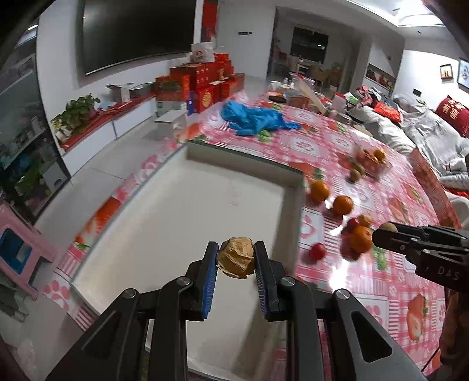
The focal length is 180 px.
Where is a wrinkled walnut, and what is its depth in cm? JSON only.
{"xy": [236, 257], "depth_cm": 10.2}
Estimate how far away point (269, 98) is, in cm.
78.7
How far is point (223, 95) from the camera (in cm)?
213.9
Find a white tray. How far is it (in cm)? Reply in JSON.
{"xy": [164, 205], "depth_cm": 24.2}
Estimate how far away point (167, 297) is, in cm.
6.6
